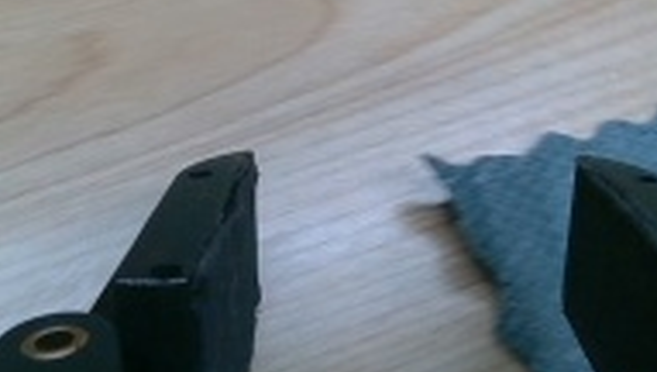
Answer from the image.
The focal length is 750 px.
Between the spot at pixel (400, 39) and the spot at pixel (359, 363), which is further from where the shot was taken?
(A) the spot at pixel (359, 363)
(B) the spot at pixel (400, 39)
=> B
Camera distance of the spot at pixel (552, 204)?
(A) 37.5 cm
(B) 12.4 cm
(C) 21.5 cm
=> B
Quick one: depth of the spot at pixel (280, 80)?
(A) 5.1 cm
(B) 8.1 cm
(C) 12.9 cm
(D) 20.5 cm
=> C
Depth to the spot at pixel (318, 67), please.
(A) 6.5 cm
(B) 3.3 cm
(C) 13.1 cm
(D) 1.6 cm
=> C
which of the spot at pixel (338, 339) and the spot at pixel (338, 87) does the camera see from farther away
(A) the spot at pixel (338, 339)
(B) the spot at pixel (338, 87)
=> B
